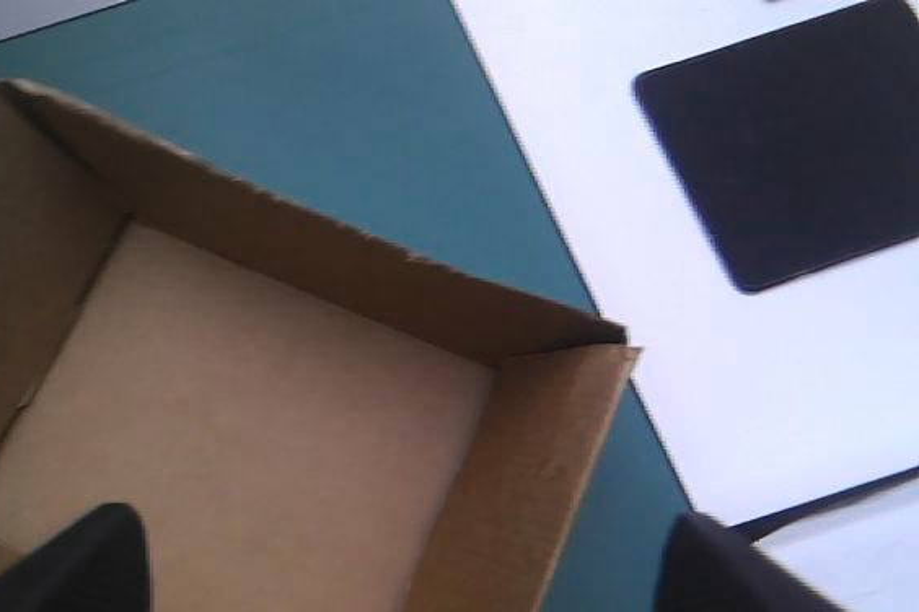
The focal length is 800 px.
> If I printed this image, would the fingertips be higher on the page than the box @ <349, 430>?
no
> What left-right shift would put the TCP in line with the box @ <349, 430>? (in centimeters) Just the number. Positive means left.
2.5
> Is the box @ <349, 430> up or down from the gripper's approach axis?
down
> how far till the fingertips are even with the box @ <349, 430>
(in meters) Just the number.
0.260
